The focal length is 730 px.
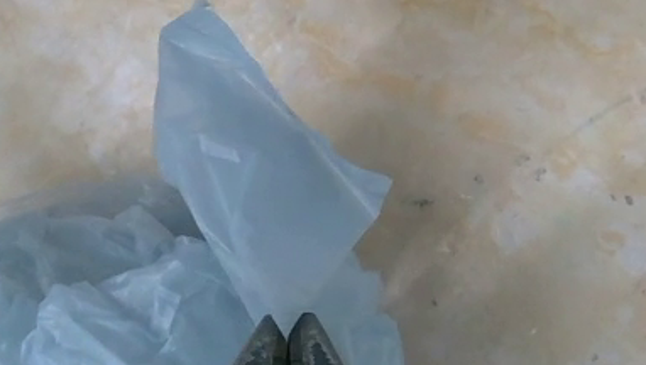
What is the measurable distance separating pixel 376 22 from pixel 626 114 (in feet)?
0.287

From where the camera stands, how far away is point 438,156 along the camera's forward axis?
0.246 metres

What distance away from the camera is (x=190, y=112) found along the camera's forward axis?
0.527 ft

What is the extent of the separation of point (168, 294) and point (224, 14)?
5.43 inches

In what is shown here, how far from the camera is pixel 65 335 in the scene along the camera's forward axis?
0.519 ft

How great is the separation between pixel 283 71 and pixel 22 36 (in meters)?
0.111

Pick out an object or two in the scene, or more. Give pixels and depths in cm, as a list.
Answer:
- trash bag (102,326): 15.8 cm

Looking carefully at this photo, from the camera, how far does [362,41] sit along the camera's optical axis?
0.843ft

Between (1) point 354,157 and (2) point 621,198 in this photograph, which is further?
(1) point 354,157

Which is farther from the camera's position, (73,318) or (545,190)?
(545,190)

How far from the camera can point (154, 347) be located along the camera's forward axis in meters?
0.160

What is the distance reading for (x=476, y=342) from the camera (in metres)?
0.237

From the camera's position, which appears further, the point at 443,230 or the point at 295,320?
the point at 443,230

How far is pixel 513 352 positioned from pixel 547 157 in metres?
0.064

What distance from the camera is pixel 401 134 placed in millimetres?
250

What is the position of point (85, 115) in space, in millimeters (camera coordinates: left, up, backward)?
(91, 25, -281)

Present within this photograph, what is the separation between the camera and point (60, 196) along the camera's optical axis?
10.93 inches

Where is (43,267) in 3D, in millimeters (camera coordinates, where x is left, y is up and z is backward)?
(69, -21, -178)
